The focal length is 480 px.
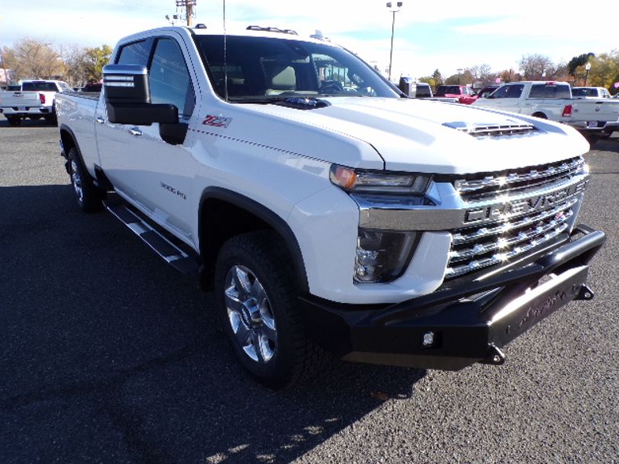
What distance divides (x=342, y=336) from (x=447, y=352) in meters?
0.45

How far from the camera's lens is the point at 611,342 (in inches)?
128

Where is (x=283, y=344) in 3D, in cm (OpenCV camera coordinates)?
(-13, 56, 239)

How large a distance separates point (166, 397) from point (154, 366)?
34cm

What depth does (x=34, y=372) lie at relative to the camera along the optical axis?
2861 millimetres

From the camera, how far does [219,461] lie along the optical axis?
7.33ft

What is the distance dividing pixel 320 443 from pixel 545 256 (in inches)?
56.2

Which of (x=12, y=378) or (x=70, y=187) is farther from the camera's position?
(x=70, y=187)

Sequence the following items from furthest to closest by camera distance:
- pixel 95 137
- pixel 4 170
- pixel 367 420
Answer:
pixel 4 170 > pixel 95 137 > pixel 367 420

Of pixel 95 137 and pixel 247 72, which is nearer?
pixel 247 72

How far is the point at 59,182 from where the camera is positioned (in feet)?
27.3

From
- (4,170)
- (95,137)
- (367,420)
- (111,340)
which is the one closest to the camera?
(367,420)

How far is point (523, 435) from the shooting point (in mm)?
2414

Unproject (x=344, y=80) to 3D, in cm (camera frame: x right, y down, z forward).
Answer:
(27, -118, 378)

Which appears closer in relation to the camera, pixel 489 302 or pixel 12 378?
pixel 489 302

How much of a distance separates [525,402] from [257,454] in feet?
4.87

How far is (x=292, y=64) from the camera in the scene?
3.52m

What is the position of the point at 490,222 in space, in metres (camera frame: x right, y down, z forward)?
(0.80, -0.04, 2.15)

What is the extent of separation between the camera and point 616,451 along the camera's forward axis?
2.30 m

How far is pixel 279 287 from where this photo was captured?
2.33 m

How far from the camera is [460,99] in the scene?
25.5 m

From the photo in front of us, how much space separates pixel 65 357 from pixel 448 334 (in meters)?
2.37

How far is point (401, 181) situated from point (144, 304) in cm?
256
